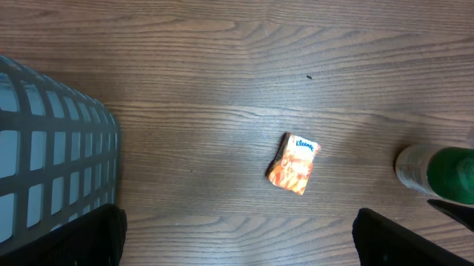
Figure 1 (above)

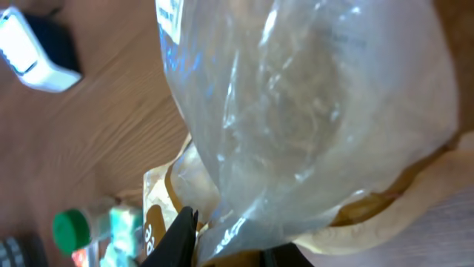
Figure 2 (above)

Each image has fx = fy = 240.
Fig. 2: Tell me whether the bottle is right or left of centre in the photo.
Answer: left
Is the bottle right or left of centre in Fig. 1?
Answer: right
